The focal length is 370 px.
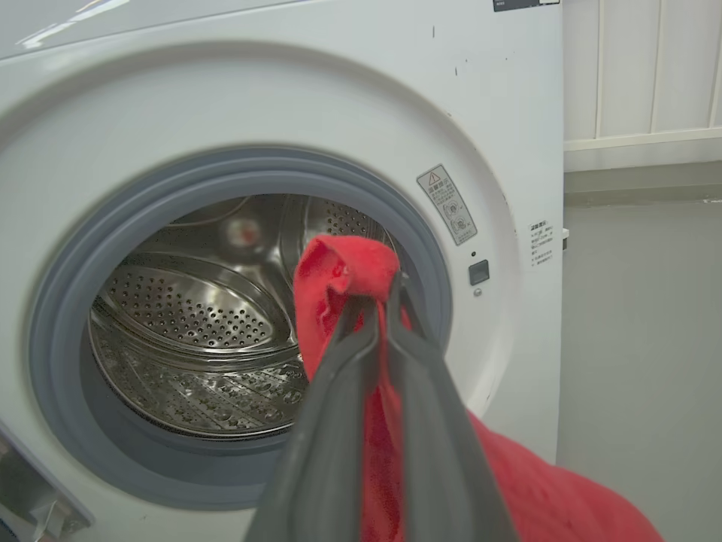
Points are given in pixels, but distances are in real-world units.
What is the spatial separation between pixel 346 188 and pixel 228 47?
0.12 meters

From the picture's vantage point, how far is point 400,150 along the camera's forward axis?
0.29 metres

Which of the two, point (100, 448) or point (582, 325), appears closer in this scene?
point (100, 448)

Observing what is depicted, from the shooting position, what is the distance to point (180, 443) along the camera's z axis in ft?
1.30

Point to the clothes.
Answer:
(342,275)

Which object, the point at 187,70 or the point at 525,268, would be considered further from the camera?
the point at 525,268

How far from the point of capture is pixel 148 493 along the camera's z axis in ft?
1.08

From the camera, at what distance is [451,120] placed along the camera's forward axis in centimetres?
28.2

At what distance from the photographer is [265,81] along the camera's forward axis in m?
0.24

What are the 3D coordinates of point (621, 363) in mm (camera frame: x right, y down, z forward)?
(586, 209, 790)

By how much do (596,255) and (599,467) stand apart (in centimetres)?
78.1

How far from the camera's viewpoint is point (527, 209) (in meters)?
0.34

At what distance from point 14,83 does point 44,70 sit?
0.02m

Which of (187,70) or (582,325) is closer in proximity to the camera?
(187,70)

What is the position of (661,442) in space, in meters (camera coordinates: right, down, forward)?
(0.540, 0.310, 0.620)

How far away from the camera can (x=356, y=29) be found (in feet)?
0.78

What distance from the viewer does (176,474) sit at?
1.133 feet

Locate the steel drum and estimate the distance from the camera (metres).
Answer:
(198, 345), 0.709 metres

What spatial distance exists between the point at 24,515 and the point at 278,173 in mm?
320
